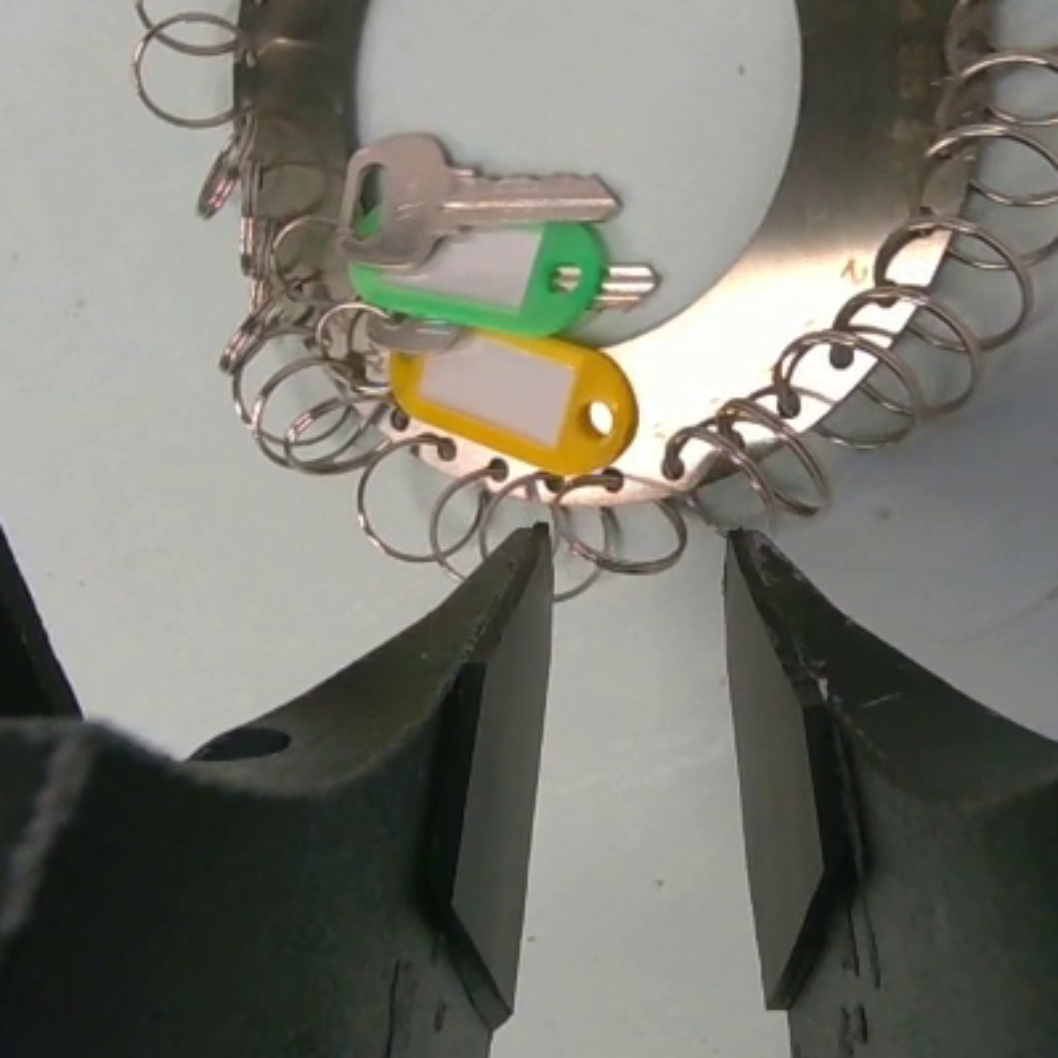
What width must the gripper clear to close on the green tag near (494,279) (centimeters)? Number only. 1.7
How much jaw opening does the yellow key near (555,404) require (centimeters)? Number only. 2.0
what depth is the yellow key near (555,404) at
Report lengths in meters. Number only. 0.176
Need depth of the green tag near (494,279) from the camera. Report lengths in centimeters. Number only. 17.9
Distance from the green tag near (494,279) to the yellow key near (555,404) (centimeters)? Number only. 2.4
